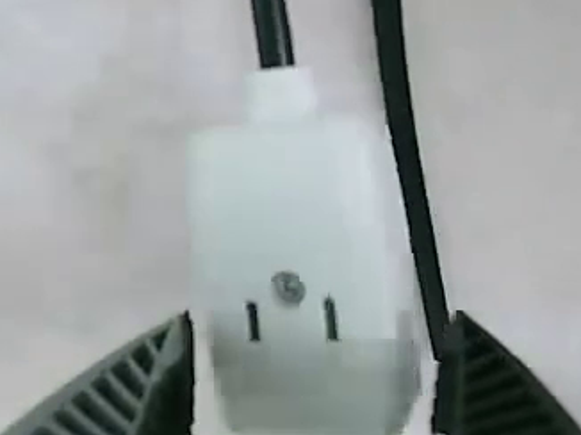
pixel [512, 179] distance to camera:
176 mm.
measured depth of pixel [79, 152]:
159 mm.
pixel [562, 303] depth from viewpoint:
197 mm.
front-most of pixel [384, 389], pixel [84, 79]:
Pixel [384, 389].
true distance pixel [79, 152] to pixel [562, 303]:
118 mm.
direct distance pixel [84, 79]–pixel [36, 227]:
35 mm.
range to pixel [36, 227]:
167 mm.
